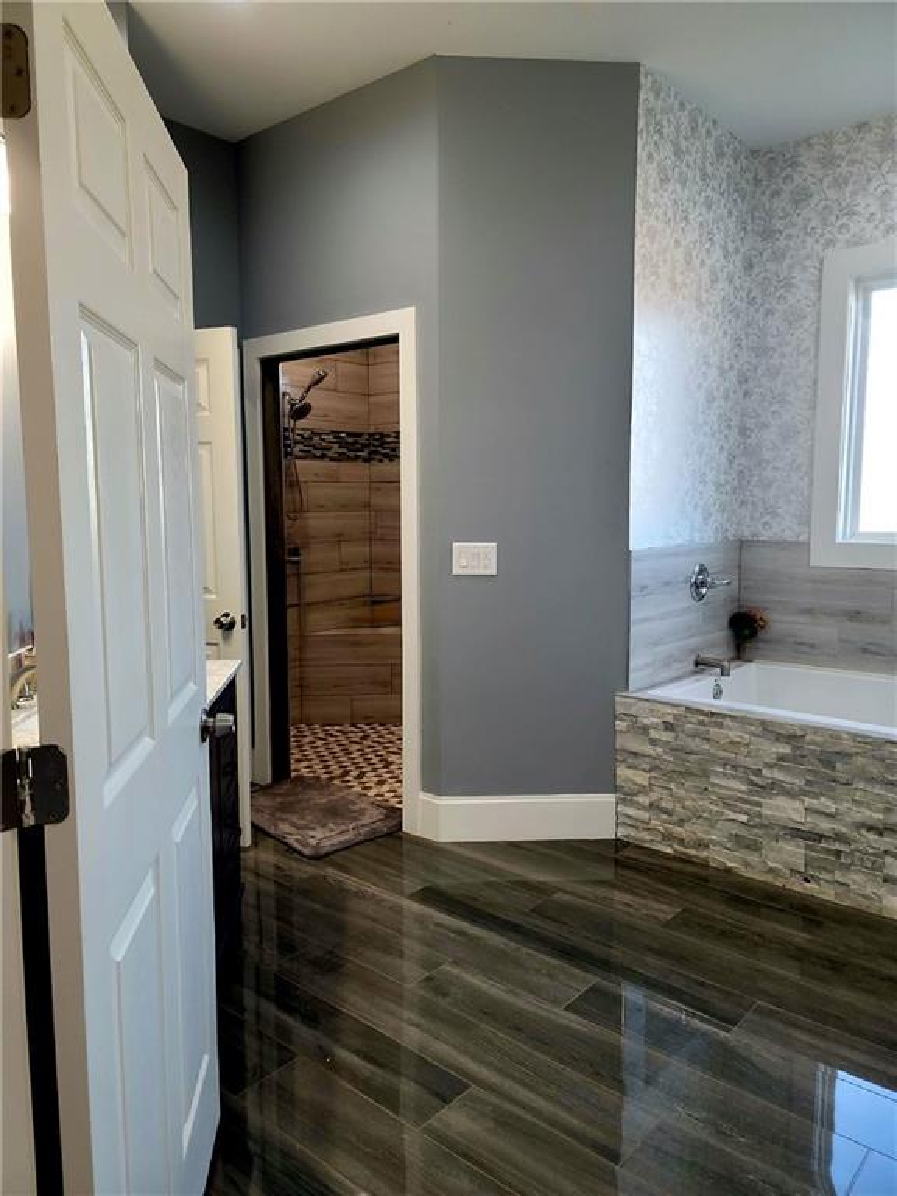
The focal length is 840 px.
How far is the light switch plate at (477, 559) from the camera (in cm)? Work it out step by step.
Endpoints: (451, 559), (497, 559)
Real size ≈ 17.8 cm
Apparent size = 497 - 451 = 46 px
Depth = focal length * real size / apparent size = 840 * 17.8 / 46 = 325.0 cm
